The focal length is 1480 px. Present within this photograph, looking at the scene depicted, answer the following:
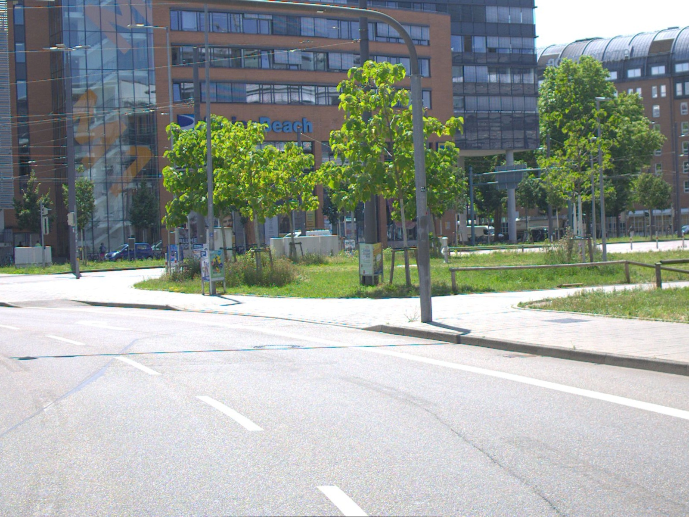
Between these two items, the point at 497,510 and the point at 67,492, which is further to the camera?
the point at 67,492

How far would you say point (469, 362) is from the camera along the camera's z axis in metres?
19.5

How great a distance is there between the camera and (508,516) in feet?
27.6

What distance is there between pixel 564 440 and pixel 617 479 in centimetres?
195

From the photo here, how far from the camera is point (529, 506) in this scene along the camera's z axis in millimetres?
8567

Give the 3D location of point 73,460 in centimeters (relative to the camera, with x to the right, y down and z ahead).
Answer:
(-198, 147, 1075)

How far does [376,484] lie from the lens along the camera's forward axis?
953 cm

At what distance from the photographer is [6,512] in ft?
28.2

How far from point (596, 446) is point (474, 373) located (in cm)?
667

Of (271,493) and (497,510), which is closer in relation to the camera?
(497,510)

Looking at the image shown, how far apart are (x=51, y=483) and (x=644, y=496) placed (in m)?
3.78

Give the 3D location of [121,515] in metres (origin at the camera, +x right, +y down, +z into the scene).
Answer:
(-1.29, 1.47, 8.49)

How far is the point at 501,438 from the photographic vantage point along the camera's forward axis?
11.7 meters

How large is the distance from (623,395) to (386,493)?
620 centimetres

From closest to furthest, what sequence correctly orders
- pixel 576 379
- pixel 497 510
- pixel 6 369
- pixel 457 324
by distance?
pixel 497 510, pixel 576 379, pixel 6 369, pixel 457 324

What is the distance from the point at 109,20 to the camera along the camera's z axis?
23856 millimetres

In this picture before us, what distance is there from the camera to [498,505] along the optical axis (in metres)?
8.70

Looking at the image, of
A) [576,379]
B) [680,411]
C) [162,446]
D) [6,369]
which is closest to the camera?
[162,446]

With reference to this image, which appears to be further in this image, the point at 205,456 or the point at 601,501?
the point at 205,456

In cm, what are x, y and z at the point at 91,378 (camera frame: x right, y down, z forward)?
(-300, 142, 1748)

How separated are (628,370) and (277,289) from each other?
25.3m

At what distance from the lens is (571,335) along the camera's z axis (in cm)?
2214

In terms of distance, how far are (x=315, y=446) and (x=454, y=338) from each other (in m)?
12.0
